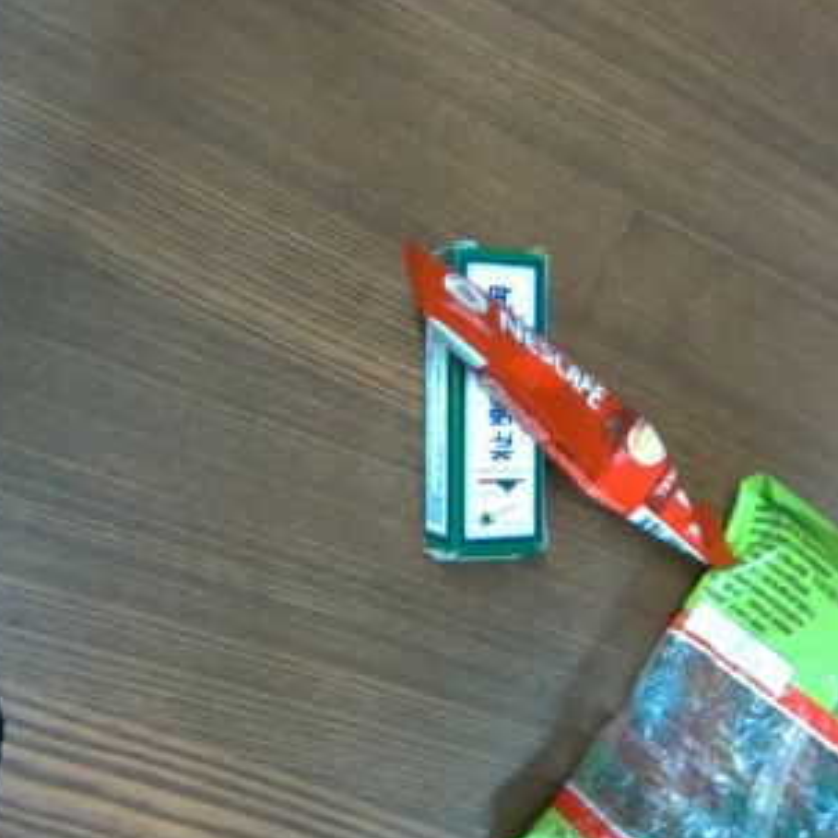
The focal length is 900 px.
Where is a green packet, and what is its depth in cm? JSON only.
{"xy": [731, 778], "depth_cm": 31.0}
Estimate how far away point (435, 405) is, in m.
0.281
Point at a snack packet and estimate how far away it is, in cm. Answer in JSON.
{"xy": [596, 435], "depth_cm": 28.4}
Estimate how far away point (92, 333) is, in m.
0.264
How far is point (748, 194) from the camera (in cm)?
34.3
